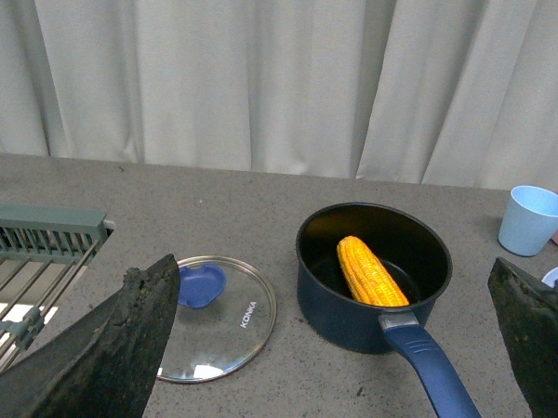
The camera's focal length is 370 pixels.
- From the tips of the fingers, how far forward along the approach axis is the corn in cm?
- Roughly 21.8 centimeters.
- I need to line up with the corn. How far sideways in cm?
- Roughly 7.1 centimeters to the right.
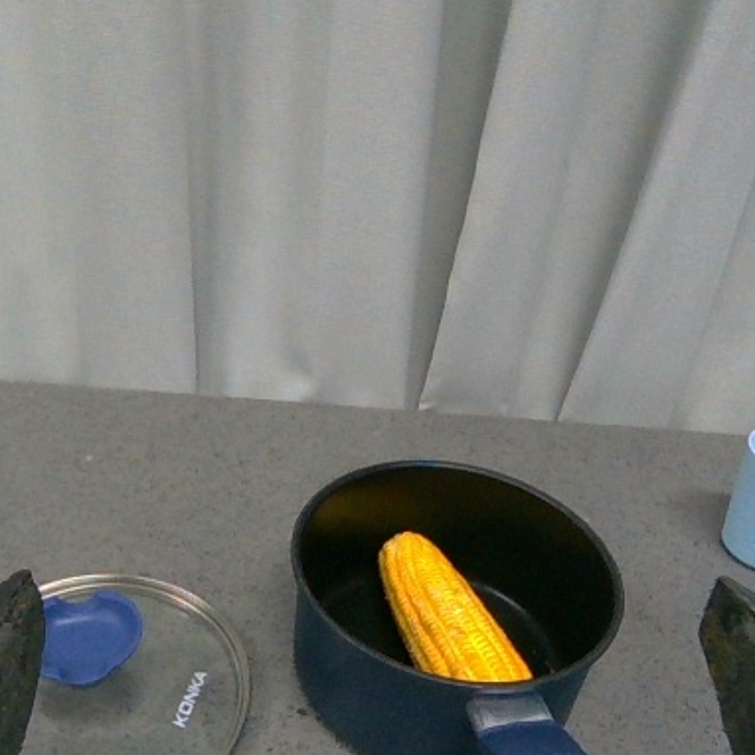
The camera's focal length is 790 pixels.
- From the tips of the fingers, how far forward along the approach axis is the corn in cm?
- Roughly 21.8 centimeters.
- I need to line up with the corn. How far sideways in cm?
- Roughly 7.1 centimeters to the right.
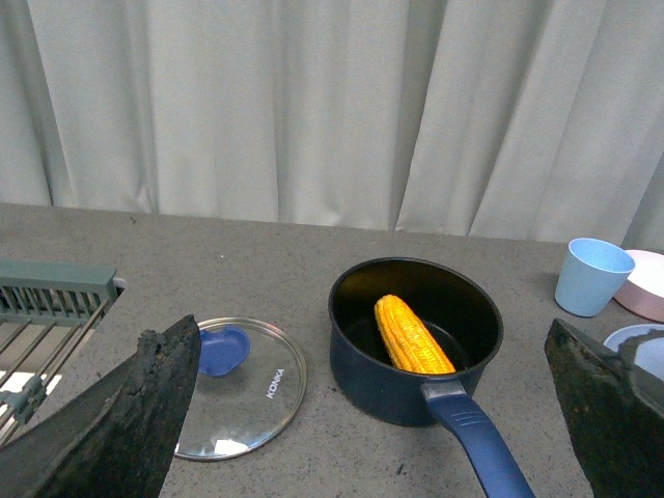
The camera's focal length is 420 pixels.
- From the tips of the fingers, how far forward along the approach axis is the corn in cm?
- Roughly 21.9 centimeters.
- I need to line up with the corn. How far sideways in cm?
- Roughly 6.8 centimeters to the right.
